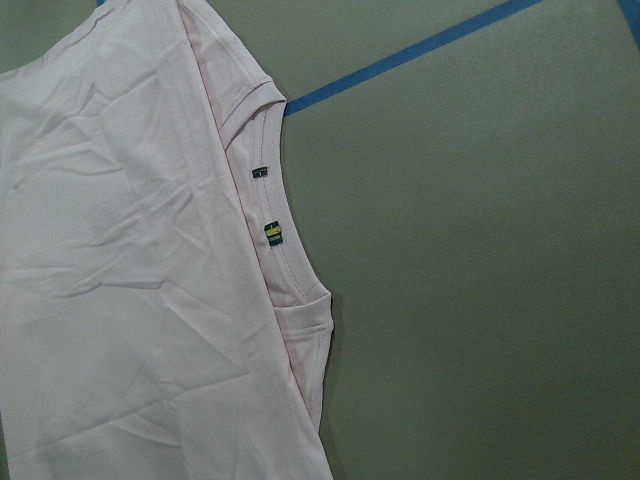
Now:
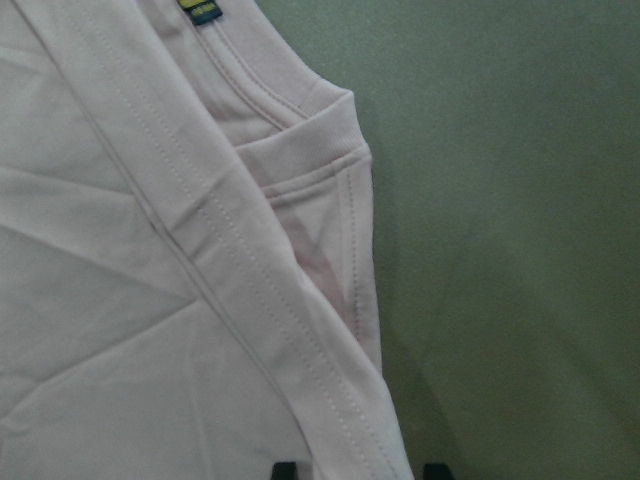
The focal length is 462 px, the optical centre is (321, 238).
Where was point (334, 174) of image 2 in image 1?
[314, 332]
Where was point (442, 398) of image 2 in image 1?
[340, 454]
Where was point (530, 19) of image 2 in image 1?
[426, 273]
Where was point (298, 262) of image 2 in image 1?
[291, 370]
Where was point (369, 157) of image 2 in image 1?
[331, 328]
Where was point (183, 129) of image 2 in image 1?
[255, 296]
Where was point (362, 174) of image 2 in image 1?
[326, 336]
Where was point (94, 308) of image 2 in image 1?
[209, 365]
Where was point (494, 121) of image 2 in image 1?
[395, 324]
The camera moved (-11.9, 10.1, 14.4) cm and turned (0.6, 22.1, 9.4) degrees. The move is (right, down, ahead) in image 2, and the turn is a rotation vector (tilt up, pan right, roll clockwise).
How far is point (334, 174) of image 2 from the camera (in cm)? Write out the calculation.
Same point in image 1: (314, 332)
Lens distortion: small
With the camera's turn undone = (314, 332) rotated by (-0.6, -22.1, -9.4) degrees = (144, 360)
Parallax in x = 144 - 334 = -190 px
Pixels from centre = 144 - 321 = -177 px
Depth = (focal length * move right - pixels from centre * move ahead) / parallax = (462 * (-11.9) - (-177) * 14.4) / (-190) = (-5497.8 - (-2548.8)) / (-190) = -2949 / (-190) = 15.5 cm
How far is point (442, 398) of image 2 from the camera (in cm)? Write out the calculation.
Same point in image 1: (340, 454)
Lens distortion: small
With the camera's turn undone = (340, 454) rotated by (-0.6, -22.1, -9.4) degrees = (194, 479)
Parallax in x = 194 - 442 = -248 px
Pixels from centre = 194 - 321 = -127 px
Depth = (focal length * move right - pixels from centre * move ahead) / parallax = (462 * (-11.9) - (-127) * 14.4) / (-248) = (-5497.8 - (-1828.8)) / (-248) = -3669 / (-248) = 14.8 cm
